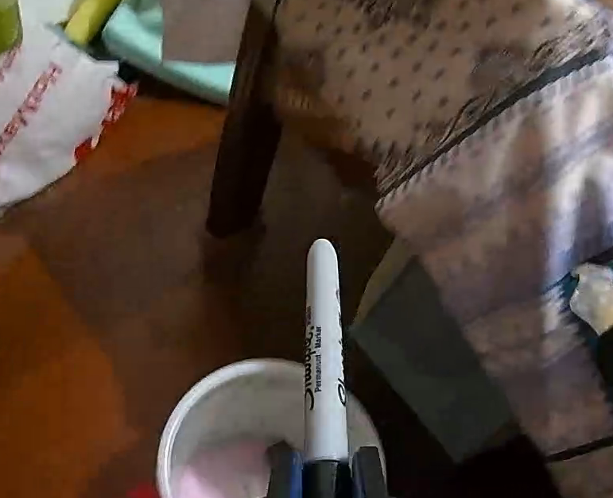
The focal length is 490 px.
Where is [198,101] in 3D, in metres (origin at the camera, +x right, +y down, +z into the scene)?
(-0.196, -0.276, 0.856)

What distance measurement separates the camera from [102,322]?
577 millimetres

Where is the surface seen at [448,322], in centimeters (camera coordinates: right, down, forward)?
(15.9, 8.0, 53.0)

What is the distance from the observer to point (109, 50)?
77.1cm

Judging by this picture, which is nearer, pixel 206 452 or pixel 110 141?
pixel 206 452

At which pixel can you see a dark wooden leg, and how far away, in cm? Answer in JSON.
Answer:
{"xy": [246, 132], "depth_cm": 52.2}

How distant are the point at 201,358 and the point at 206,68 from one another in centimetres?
50.5

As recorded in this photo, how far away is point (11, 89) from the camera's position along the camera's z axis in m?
0.544

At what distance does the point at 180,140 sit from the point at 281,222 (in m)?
0.229

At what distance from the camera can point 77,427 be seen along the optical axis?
1.618 feet

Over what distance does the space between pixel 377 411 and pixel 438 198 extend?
15.50 inches

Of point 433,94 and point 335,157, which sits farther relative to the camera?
point 335,157

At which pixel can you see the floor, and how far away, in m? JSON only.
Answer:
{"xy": [35, 338], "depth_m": 0.539}

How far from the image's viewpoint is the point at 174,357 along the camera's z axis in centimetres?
57.7

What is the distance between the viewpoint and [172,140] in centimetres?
78.4

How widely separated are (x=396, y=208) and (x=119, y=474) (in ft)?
1.371

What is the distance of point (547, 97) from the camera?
0.250m

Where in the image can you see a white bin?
(210, 422)

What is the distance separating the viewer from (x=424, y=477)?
0.562m

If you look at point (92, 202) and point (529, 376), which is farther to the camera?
point (92, 202)
